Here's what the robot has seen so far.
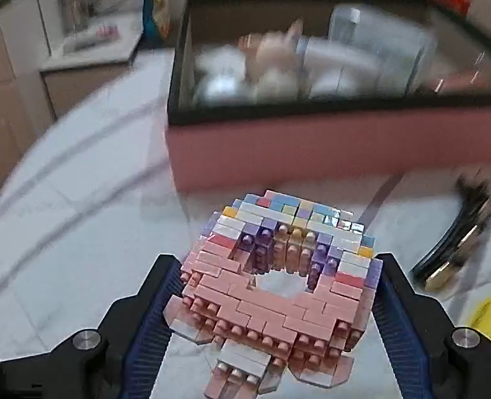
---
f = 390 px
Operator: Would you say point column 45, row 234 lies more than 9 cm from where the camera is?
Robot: yes
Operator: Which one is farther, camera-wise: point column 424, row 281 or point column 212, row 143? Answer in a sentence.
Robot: That's point column 212, row 143.
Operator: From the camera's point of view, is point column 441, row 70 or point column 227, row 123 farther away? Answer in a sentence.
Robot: The farther one is point column 441, row 70.
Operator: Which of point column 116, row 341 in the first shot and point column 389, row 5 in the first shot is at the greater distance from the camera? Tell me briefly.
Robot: Point column 389, row 5 in the first shot, I'd say.
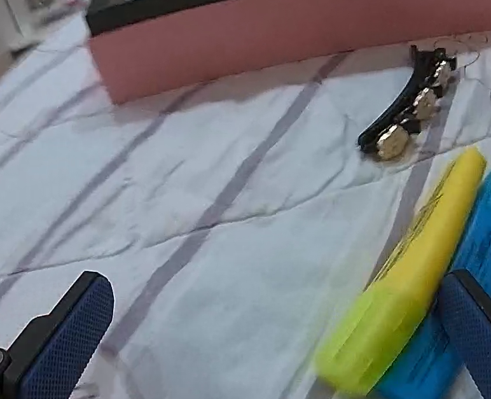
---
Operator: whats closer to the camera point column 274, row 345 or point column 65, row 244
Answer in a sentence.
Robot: It looks like point column 274, row 345 is nearer.
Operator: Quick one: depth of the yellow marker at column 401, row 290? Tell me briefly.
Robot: 10.3 cm or so.
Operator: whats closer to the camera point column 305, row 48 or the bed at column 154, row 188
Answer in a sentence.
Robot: That would be the bed at column 154, row 188.
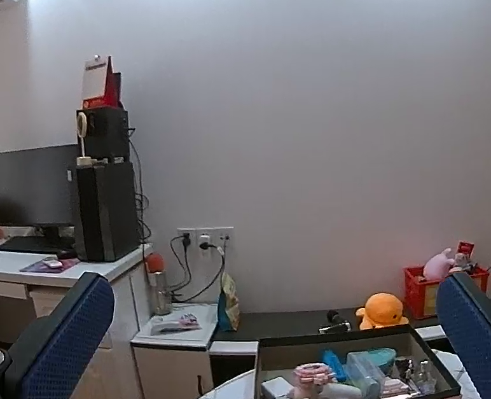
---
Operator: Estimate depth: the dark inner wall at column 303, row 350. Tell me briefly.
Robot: Around 65.6 cm.
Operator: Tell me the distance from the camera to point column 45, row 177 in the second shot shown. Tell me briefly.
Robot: Roughly 18.2 cm.
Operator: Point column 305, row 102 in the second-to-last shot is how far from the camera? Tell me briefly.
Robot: Around 19.2 cm.
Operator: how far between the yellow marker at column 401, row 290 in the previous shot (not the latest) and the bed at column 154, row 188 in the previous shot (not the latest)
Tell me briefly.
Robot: Estimated: 11.0 cm.
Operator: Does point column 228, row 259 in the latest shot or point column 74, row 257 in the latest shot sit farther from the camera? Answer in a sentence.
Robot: That's point column 228, row 259 in the latest shot.
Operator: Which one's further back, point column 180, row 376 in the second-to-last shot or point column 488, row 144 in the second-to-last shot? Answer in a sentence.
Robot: Point column 488, row 144 in the second-to-last shot is further.
